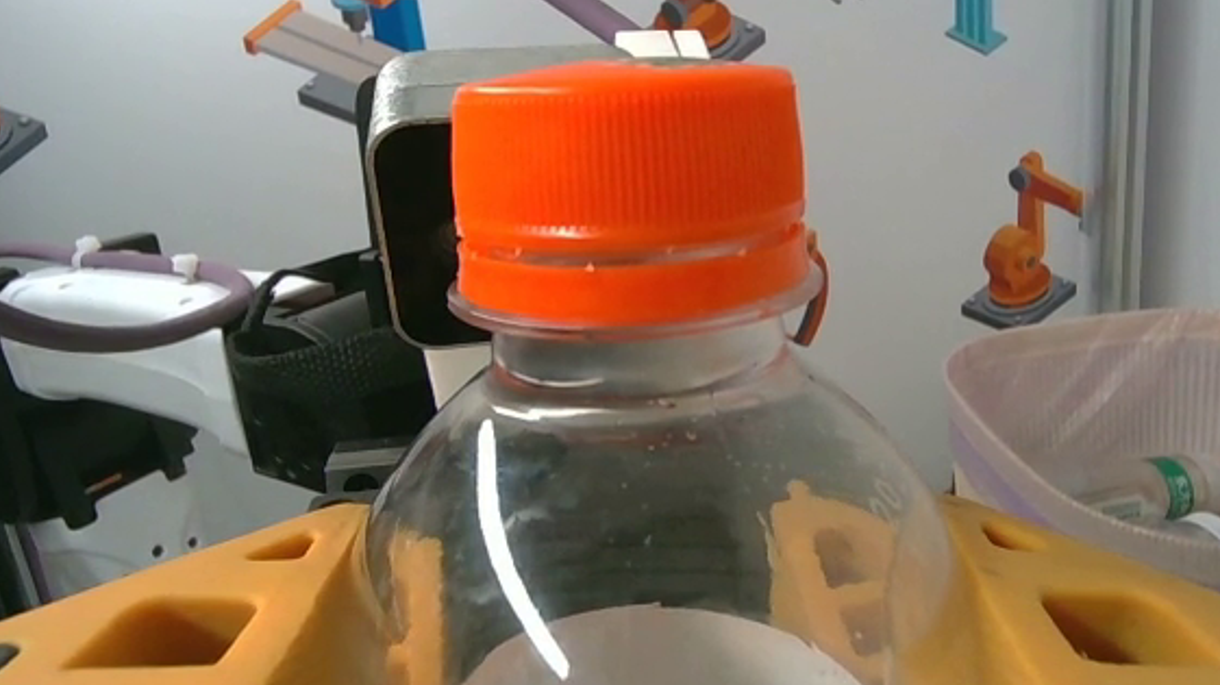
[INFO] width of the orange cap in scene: 2.1cm
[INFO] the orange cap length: 3.1cm
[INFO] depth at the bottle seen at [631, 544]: 6.5cm
